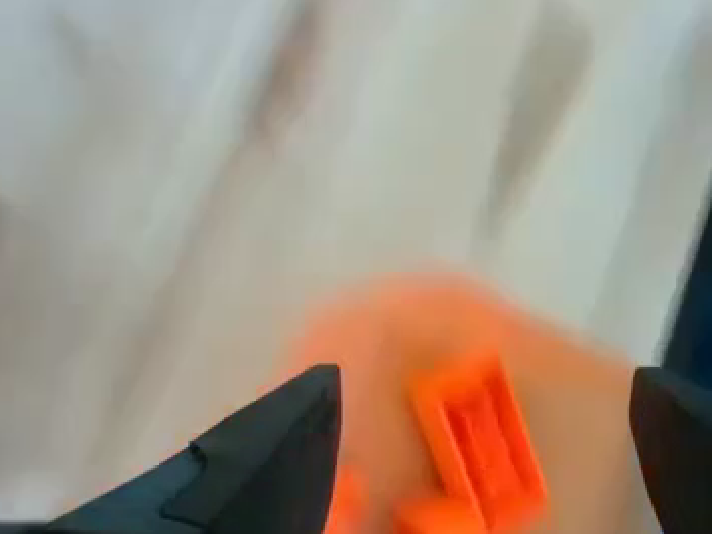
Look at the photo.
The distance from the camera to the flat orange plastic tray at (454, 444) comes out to 22.9 centimetres.
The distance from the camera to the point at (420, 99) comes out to 24.8 centimetres.
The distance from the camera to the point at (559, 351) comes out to 28.0 centimetres.
